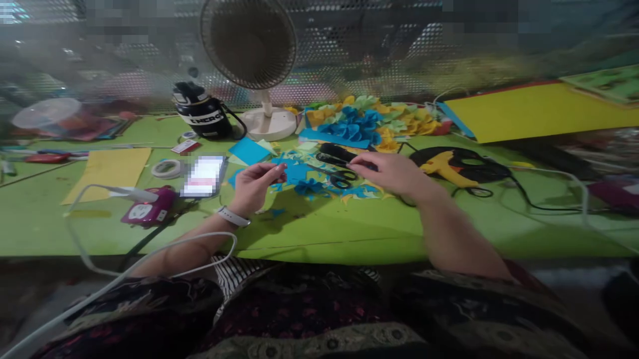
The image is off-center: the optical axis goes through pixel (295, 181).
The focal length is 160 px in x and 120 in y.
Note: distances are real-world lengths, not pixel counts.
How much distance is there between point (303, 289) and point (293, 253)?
141 mm

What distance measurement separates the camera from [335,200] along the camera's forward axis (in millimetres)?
339

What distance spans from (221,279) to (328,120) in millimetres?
690

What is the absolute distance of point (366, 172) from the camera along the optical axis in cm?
25.3

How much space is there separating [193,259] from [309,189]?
258 millimetres

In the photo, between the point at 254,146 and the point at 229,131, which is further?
the point at 229,131

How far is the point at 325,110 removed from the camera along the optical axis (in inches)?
19.93

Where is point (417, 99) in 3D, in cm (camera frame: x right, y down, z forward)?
(42.6, -37.9, 54.1)

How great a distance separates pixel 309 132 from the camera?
19.13 inches

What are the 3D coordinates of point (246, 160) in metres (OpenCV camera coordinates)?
(-0.135, -0.076, 0.427)

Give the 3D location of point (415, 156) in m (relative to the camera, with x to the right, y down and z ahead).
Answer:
(0.324, -0.088, 0.416)

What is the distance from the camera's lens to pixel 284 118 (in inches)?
19.33

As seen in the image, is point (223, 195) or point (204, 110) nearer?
point (223, 195)

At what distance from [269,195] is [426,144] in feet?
1.58

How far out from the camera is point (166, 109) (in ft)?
1.89

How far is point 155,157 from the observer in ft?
1.47

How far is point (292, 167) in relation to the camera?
405mm

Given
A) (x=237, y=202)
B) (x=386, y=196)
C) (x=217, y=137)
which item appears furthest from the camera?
(x=217, y=137)

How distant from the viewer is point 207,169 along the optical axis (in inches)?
15.82

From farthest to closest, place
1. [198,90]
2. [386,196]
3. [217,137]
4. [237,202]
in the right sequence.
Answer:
[217,137], [198,90], [386,196], [237,202]

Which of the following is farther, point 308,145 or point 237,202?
point 308,145

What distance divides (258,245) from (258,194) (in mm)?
135

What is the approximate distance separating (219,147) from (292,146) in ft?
0.71
